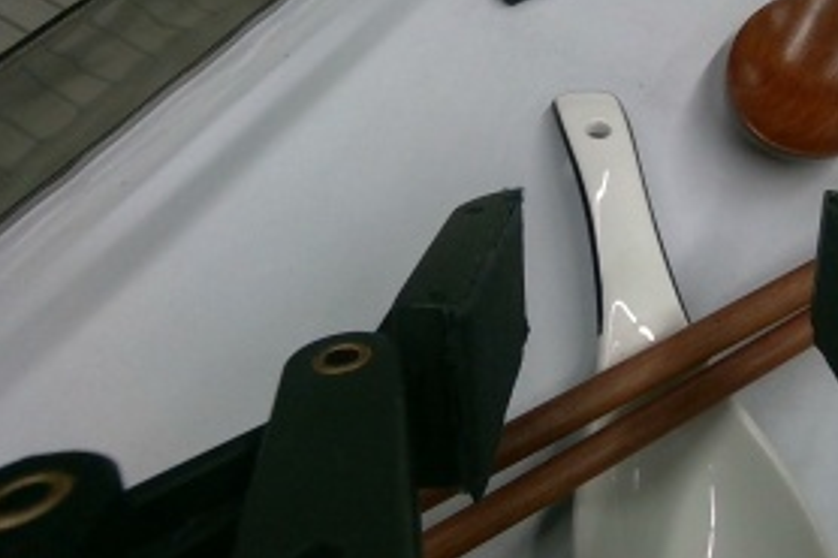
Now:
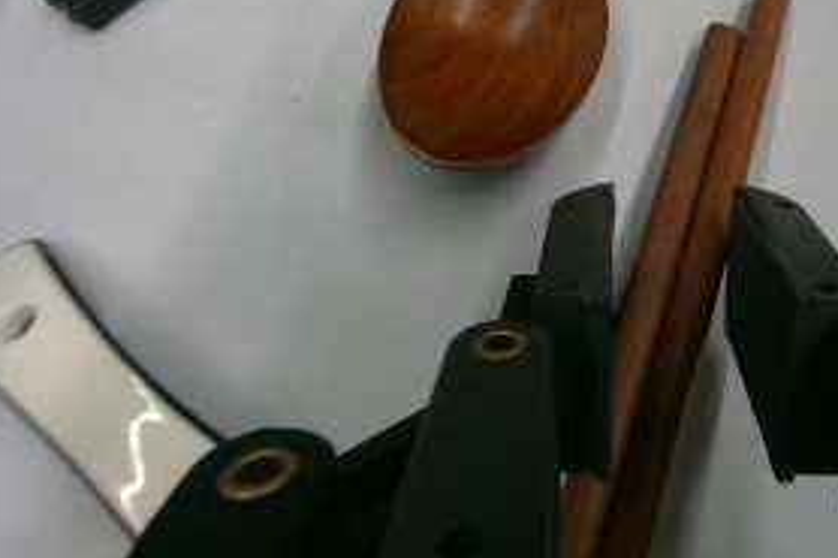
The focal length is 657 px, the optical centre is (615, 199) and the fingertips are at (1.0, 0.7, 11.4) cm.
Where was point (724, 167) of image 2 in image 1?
out of view
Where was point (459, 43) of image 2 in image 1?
[780, 73]
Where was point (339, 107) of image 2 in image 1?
[671, 97]
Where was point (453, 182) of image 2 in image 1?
[748, 170]
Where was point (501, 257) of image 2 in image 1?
[778, 231]
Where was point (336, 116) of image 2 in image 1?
[669, 103]
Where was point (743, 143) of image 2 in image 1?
out of view
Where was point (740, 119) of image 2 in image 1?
out of view
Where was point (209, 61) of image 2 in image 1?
[583, 44]
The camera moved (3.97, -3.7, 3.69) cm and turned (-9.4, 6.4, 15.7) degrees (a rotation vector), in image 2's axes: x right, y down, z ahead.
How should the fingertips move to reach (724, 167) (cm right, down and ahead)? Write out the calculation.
Match in image 1: out of view, so can't triangulate
Depth by eye ~ 10.7 cm
Right of the camera = (x - centre x) * depth / focal length = (724 - 615) * 10.7 / 657 = 1.8 cm
Down from the camera = (y - centre y) * depth / focal length = (167 - 199) * 10.7 / 657 = -0.5 cm
From the fingertips = (right, down, depth) - fingertips = (1.8, -0.5, 10.7) - (1.0, 0.7, 11.4) = (0.8, -1.2, -0.7) cm
Would the fingertips close on that exact spot? maybe
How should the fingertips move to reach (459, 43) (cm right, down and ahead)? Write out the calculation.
Match in image 1: (780, 73)
Lens distortion: small
Without the rotation = (780, 73) rotated by (9.4, -6.4, -15.7) degrees = (655, -71)
Disparity in x = 655 - 459 = 196 px
Pixels from centre = 655 - 615 = 40 px
Depth = (focal length * move right - pixels from centre * move ahead) / disparity = (657 * 3.97 - 40 * 3.69) / 196 = (2608.29 - 147.6) / 196 = 2460.69 / 196 = 12.6 cm
Right of the camera = (x - centre x) * depth / focal length = (459 - 615) * 12.6 / 657 = -3.0 cm
Down from the camera = (y - centre y) * depth / focal length = (43 - 199) * 12.6 / 657 = -3.0 cm
From the fingertips = (right, down, depth) - fingertips = (-3.0, -3.0, 12.6) - (1.0, 0.7, 11.4) = (-4.0, -3.7, 1.2) cm
Would the fingertips close on that exact spot? no
